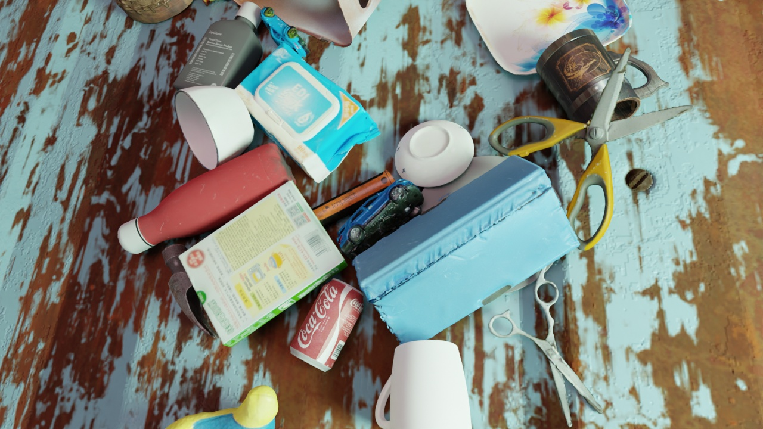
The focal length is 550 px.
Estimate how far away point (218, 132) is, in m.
0.711
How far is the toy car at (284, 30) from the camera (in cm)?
82.0
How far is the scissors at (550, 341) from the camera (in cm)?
58.4
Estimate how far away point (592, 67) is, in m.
0.619
